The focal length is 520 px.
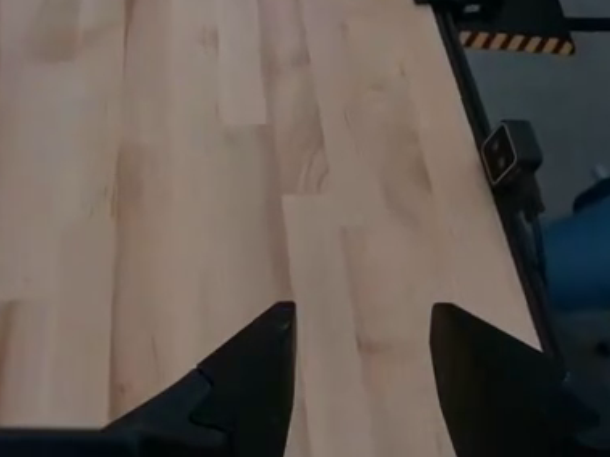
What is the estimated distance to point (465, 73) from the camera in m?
0.546

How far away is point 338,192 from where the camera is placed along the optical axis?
18.44 inches

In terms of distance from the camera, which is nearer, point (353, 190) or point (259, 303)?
point (259, 303)

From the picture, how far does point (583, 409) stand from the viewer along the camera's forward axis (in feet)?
0.200

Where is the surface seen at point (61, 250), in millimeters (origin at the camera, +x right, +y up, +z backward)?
(-194, -18, -421)

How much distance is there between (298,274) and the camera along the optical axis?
1.406ft

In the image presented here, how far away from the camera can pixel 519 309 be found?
430 mm

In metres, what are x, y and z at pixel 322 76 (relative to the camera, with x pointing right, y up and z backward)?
(0.018, 0.154, -0.530)

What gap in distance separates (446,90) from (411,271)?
0.210m

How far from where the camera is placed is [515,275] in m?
0.444

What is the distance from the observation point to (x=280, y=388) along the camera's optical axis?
0.084 meters

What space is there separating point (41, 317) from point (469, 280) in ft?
1.123

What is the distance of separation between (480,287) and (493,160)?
120 millimetres

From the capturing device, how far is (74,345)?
0.388 metres

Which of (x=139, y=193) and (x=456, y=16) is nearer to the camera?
(x=139, y=193)

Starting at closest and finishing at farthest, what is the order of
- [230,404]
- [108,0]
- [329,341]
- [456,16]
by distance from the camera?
[230,404] < [329,341] < [108,0] < [456,16]

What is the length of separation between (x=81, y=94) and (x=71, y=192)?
0.108 metres

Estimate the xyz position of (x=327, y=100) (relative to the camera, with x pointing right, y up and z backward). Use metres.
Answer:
(0.023, 0.126, -0.516)

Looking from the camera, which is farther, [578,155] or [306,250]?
[578,155]

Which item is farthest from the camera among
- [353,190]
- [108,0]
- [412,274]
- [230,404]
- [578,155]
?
[578,155]

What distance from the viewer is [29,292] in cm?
40.3

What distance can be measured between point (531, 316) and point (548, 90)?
1.502 m

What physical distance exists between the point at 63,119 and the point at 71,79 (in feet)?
0.158
